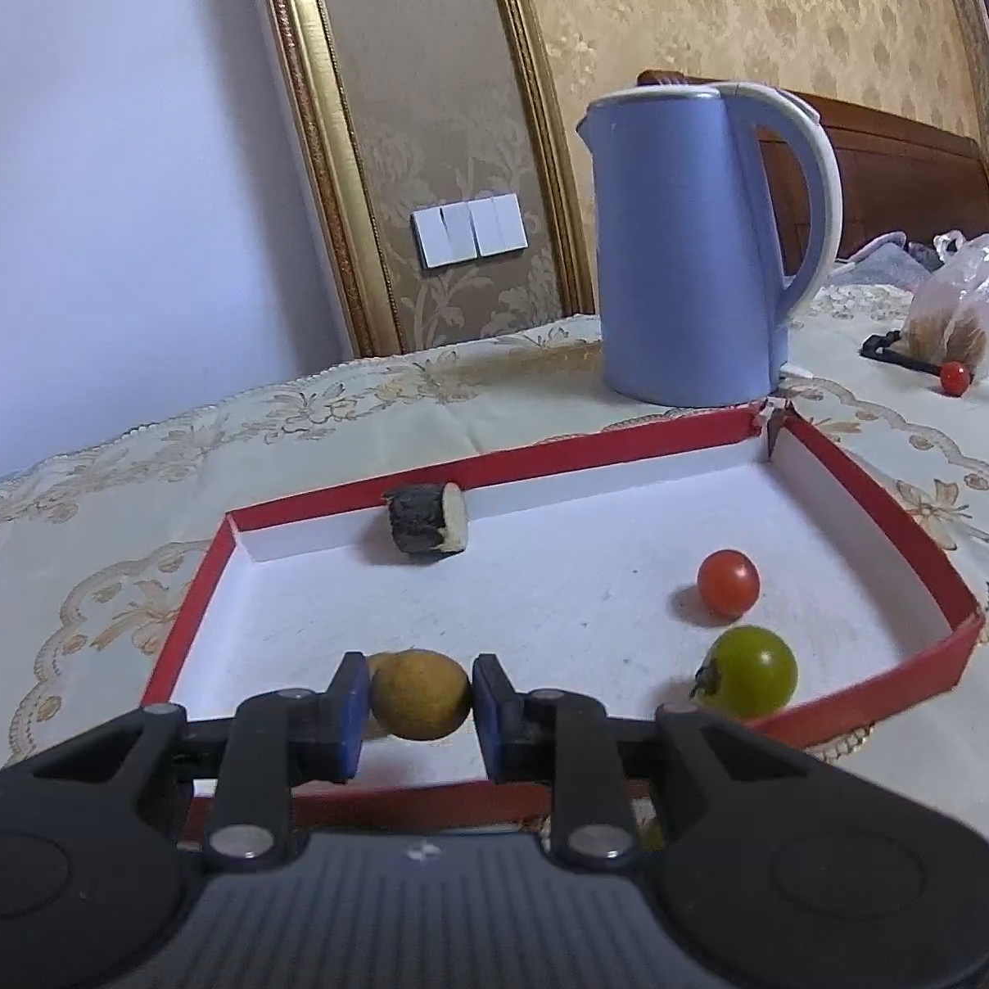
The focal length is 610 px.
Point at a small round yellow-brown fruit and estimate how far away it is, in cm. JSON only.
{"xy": [419, 693], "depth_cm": 13.3}
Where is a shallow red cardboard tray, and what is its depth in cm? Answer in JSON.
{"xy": [932, 590], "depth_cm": 18.0}
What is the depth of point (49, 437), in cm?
83.9
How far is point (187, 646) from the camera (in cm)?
25.4
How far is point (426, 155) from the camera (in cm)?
78.7
